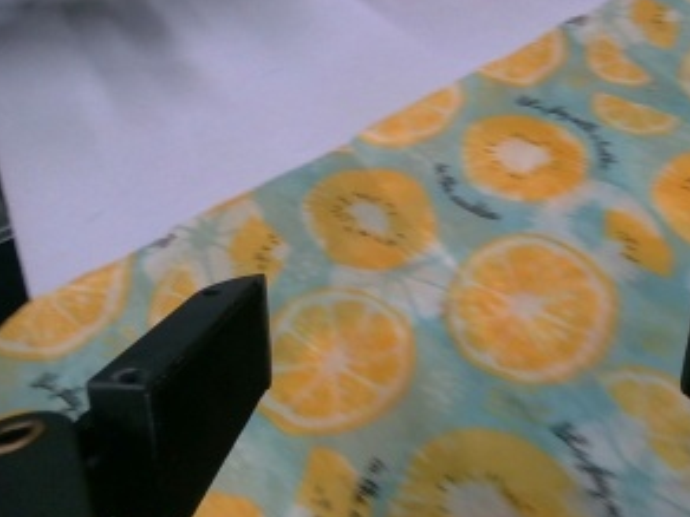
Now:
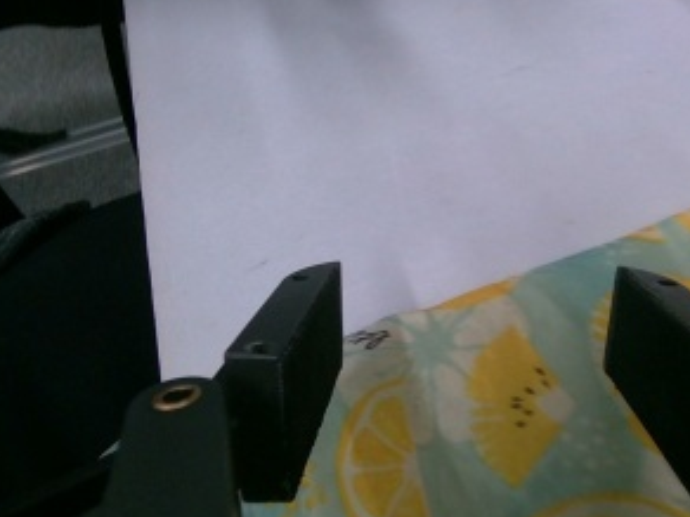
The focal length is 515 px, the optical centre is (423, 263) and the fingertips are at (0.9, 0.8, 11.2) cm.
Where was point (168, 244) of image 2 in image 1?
[27, 220]
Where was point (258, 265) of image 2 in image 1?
[96, 215]
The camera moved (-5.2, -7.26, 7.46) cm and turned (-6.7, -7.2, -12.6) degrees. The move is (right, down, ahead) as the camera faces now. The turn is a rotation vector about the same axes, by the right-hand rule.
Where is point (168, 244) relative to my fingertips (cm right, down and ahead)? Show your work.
In image 1: (27, 220)
Lens distortion: small
Without the rotation = (27, 220) rotated by (6.7, 7.2, 12.6) degrees = (136, 90)
Shift in y = 90 - 244 = -154 px
Pixels from centre = 90 - 263 = -173 px
Depth = (focal length * move down - pixels from centre * move ahead) / shift = (515 * (-7.26) - (-173) * 7.46) / (-154) = (-3738.9 - (-1290.58)) / (-154) = -2448.32 / (-154) = 15.9 cm
Right of the camera = (x - centre x) * depth / focal length = (168 - 423) * 15.9 / 515 = -7.9 cm
Down from the camera = (y - centre y) * depth / focal length = (244 - 263) * 15.9 / 515 = -0.6 cm
From the fingertips = (right, down, depth) - fingertips = (-7.9, -0.6, 15.9) - (0.9, 0.8, 11.2) = (-8.8, -1.4, 4.7) cm
Between the fingers? no
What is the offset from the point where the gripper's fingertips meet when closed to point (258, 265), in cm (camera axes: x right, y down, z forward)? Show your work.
In image 1: (96, 215)
Lens distortion: small
Without the rotation = (96, 215) rotated by (6.7, 7.2, 12.6) degrees = (197, 98)
Shift in y = 98 - 265 = -167 px
Pixels from centre = 98 - 263 = -165 px
Depth = (focal length * move down - pixels from centre * move ahead) / shift = (515 * (-7.26) - (-165) * 7.46) / (-167) = (-3738.9 - (-1230.9)) / (-167) = -2508 / (-167) = 15.0 cm
Right of the camera = (x - centre x) * depth / focal length = (258 - 423) * 15.0 / 515 = -4.8 cm
Down from the camera = (y - centre y) * depth / focal length = (265 - 263) * 15.0 / 515 = 0.1 cm
From the fingertips = (right, down, depth) - fingertips = (-4.8, 0.1, 15.0) - (0.9, 0.8, 11.2) = (-5.7, -0.7, 3.8) cm
Between the fingers? no
